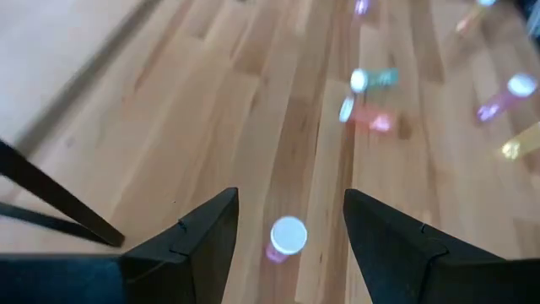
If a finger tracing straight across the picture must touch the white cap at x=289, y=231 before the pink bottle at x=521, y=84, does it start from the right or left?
left

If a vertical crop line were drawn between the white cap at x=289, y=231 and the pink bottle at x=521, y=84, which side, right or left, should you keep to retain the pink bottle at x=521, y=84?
right

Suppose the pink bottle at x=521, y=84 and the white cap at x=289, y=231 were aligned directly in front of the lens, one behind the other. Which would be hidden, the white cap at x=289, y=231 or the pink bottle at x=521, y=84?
the pink bottle

